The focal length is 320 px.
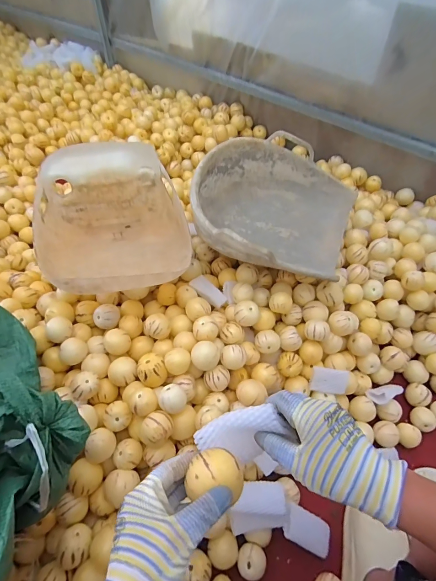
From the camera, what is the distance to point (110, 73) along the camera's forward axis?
171.1 cm

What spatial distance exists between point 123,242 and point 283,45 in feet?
3.098

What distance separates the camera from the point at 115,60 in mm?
1752

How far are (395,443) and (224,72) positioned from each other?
4.903 feet

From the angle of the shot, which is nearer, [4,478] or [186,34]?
[4,478]

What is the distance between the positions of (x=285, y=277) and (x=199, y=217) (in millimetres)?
285

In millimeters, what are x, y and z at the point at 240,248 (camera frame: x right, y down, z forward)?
(50, -91, 711)

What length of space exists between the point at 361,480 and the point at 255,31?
146.4 centimetres

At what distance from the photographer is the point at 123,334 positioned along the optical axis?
2.413ft

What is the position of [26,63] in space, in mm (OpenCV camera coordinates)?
(-1072, -1274, 1839)

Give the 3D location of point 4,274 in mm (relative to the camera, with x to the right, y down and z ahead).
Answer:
(-571, -43, 881)

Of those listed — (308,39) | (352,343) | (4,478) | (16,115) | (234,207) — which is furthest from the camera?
(16,115)

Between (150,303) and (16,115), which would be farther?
(16,115)

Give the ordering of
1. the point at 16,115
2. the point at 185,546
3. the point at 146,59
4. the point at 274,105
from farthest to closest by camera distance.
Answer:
the point at 146,59 > the point at 16,115 > the point at 274,105 > the point at 185,546

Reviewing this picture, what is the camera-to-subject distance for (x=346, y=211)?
89.6 cm

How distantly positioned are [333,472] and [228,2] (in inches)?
60.05

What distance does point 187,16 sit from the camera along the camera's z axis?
131.0 cm

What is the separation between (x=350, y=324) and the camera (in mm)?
777

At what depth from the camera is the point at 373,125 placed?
45.56 inches

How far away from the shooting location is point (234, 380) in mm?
735

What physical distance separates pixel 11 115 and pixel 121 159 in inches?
37.63

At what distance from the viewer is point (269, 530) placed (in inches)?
25.61
